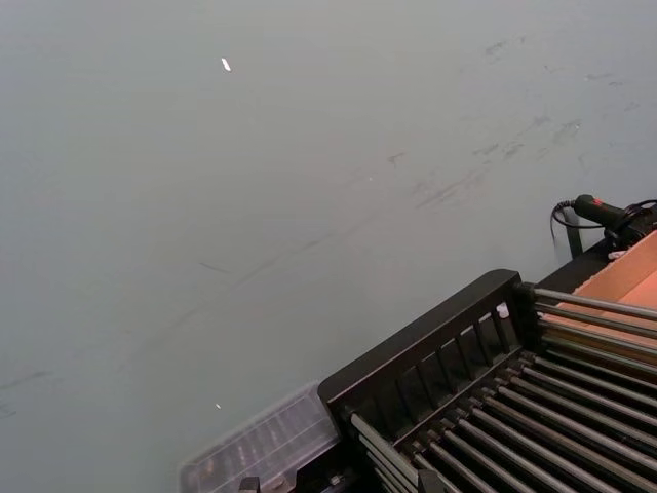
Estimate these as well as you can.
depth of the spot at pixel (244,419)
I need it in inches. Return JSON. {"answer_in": 18.4}
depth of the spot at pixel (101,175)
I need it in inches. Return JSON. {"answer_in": 14.4}
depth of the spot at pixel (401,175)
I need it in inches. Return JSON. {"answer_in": 18.6}
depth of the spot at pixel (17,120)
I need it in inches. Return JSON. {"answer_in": 13.3}
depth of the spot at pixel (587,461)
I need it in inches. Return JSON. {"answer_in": 11.2}
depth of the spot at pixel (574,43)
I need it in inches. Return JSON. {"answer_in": 20.8}
